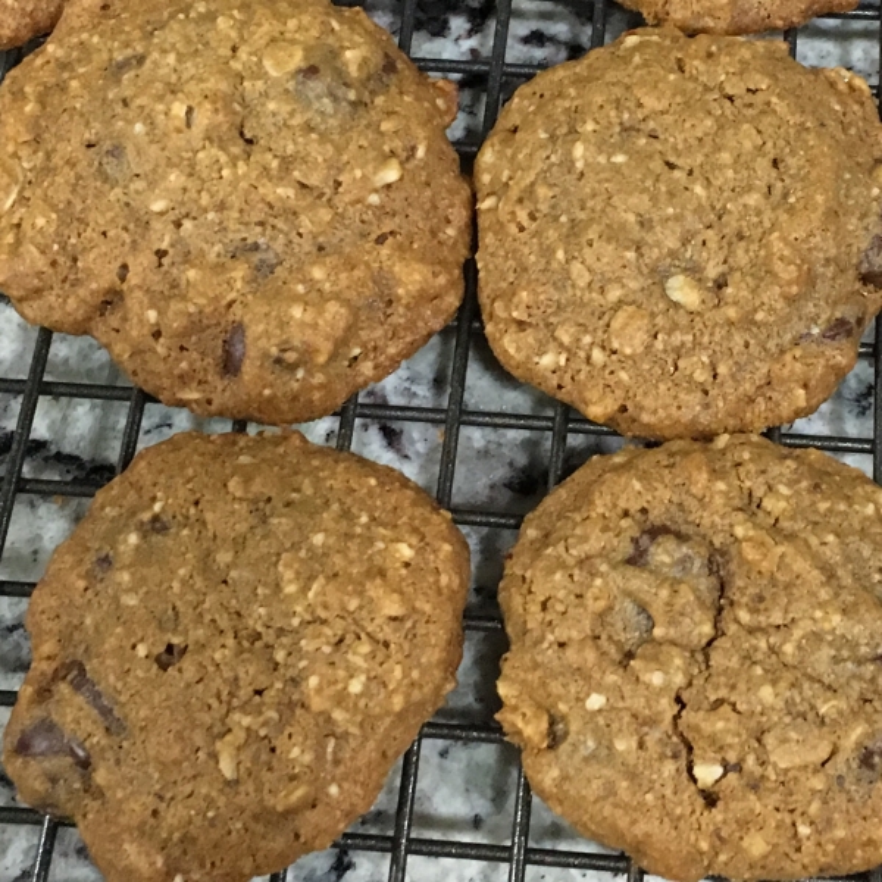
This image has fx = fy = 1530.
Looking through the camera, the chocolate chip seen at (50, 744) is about 25 cm away.
